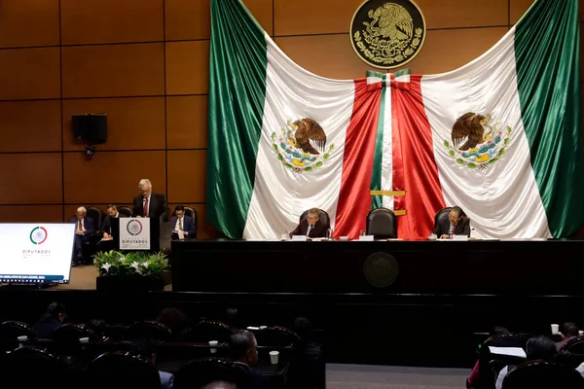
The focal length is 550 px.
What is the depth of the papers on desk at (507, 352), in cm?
302.7
